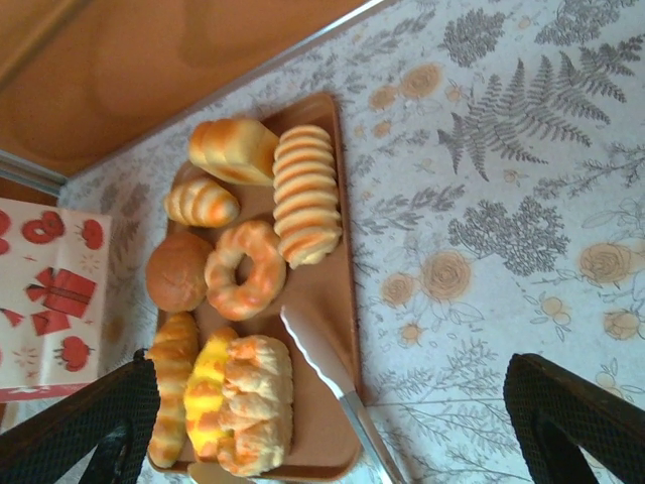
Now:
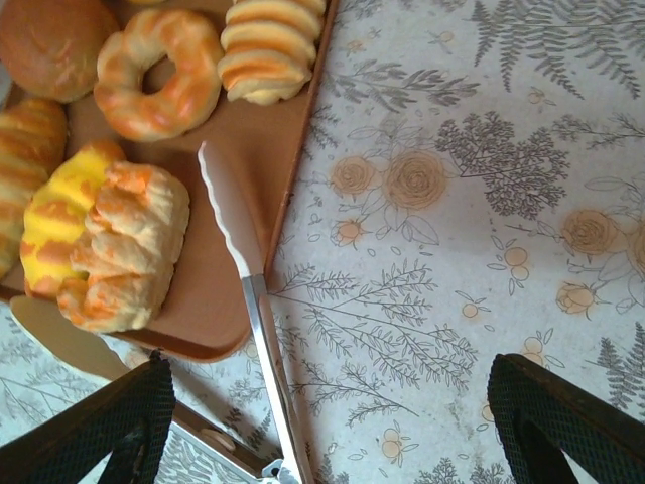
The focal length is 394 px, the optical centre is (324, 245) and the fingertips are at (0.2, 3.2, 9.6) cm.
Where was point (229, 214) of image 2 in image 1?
[314, 352]
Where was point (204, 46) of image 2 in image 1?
[265, 240]
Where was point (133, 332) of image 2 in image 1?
[276, 470]
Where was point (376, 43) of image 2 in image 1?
[379, 187]
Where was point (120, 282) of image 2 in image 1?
[255, 430]
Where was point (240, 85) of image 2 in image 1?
[295, 257]
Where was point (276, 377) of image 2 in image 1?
[391, 475]
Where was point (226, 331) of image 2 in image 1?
[344, 448]
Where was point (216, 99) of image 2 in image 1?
[284, 271]
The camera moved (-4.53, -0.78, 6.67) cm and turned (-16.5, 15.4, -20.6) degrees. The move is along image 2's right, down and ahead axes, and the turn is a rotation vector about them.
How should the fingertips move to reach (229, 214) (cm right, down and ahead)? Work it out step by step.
In image 1: (314, 352)
Lens distortion: small
With the camera's turn undone = (314, 352) rotated by (16.5, -15.4, 20.6) degrees = (190, 210)
Disparity in x = 190 - 229 = -39 px
Pixels from centre = 190 - 324 = -134 px
Depth = (focal length · move right - pixels from centre · move ahead) / disparity = (394 · (-4.53) - (-134) · 6.67) / (-39) = (-1784.82 - (-893.78)) / (-39) = -891.04 / (-39) = 22.8 cm
Right of the camera = (x - centre x) · depth / focal length = (229 - 324) · 22.8 / 394 = -5.5 cm
Down from the camera = (y - centre y) · depth / focal length = (214 - 245) · 22.8 / 394 = -1.8 cm
From the fingertips = (right, down, depth) - fingertips = (-5.5, -1.8, 22.8) - (0.2, 3.2, 9.6) = (-5.7, -5.0, 13.2) cm
Between the fingers? no
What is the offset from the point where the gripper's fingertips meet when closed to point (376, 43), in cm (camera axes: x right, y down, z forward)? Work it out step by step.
In image 1: (379, 187)
Lens distortion: small
With the camera's turn undone = (379, 187) rotated by (16.5, -15.4, 20.6) degrees = (314, 72)
Disparity in x = 314 - 376 = -62 px
Pixels from centre = 314 - 324 = -10 px
Depth = (focal length · move right - pixels from centre · move ahead) / disparity = (394 · (-4.53) - (-10) · 6.67) / (-62) = (-1784.82 - (-66.7)) / (-62) = -1718.12 / (-62) = 27.7 cm
Right of the camera ≈ 3.7 cm
Down from the camera ≈ -14.4 cm
From the fingertips = (right, down, depth) - fingertips = (3.7, -14.4, 27.7) - (0.2, 3.2, 9.6) = (3.5, -17.6, 18.1) cm
Between the fingers? no
